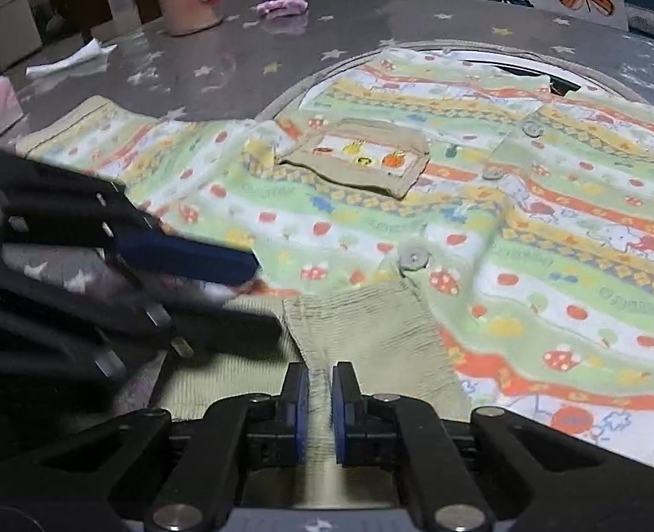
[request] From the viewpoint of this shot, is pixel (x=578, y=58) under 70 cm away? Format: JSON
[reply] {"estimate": true}
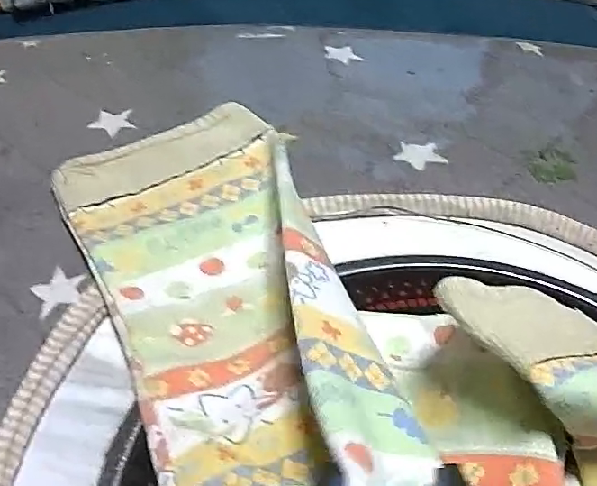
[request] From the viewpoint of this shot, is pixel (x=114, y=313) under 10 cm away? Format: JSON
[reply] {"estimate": false}
